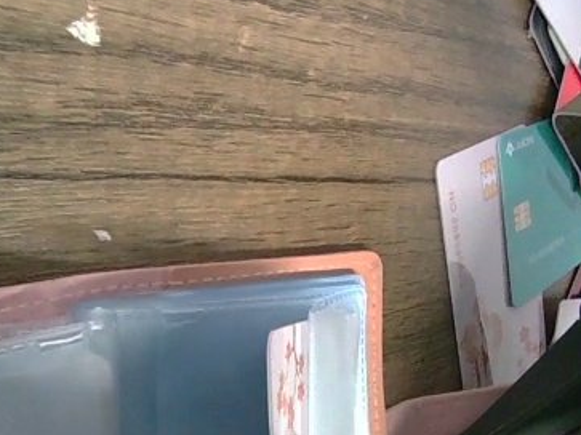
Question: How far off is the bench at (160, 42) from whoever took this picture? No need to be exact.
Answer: I'd estimate 105 mm.

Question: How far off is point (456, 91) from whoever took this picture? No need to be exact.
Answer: I'd estimate 172 mm.

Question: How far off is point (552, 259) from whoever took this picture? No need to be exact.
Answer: I'd estimate 213 mm.

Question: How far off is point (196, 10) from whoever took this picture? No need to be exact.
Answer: I'd estimate 111 mm.

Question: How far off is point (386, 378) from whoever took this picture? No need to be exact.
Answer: I'd estimate 151 mm.

